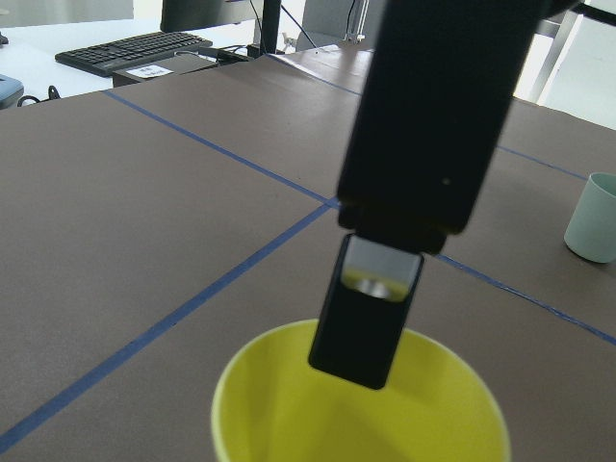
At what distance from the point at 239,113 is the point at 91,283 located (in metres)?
0.406

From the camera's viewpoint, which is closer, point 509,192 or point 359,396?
point 359,396

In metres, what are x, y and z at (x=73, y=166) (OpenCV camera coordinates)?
(-0.253, -0.072, 0.483)

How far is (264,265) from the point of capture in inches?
16.11

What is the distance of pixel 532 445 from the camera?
0.308 meters

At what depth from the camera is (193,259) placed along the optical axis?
398 millimetres

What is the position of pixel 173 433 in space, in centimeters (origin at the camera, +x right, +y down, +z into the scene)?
(-8.1, 12.1, 26.9)

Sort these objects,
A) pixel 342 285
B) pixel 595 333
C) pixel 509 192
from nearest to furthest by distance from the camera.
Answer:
pixel 342 285, pixel 595 333, pixel 509 192

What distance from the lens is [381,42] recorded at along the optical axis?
0.094 metres

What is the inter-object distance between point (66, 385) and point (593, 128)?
1110 mm

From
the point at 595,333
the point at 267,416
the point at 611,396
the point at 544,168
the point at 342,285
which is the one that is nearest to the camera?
the point at 342,285

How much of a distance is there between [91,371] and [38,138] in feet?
1.137

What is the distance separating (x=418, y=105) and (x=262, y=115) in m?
0.626

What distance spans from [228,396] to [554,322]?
384 millimetres

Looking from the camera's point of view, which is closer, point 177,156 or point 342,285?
point 342,285

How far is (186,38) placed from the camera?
1.233 m

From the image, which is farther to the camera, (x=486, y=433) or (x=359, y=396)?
(x=359, y=396)

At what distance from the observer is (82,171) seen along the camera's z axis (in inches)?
18.79

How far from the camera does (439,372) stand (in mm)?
156

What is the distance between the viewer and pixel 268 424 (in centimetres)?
15.2

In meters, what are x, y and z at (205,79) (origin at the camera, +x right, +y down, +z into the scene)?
(-0.179, -0.268, 0.781)

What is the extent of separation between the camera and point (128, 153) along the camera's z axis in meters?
0.527

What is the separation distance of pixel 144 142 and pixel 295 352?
46.8 centimetres
